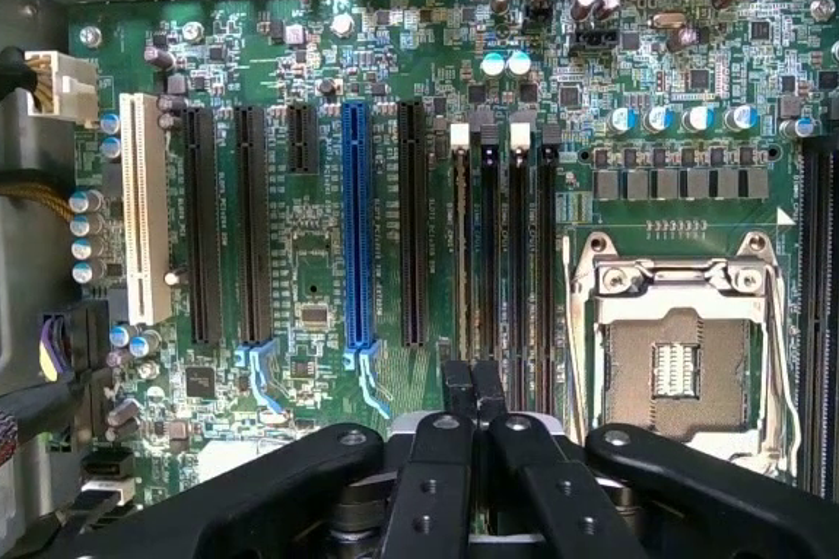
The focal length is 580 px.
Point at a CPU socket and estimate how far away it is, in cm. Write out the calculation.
Position in the image: (673, 362)
Endpoints: (571, 353), (784, 353)
Size in pixels = 784 - 571 = 213 px
Real size ≈ 7.5 cm
Distance from the camera = focal length × real size / size in pixels = 580 × 7.5 / 213 = 20.4 cm
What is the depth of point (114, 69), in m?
0.222
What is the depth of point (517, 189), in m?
0.208
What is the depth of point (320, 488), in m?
0.093
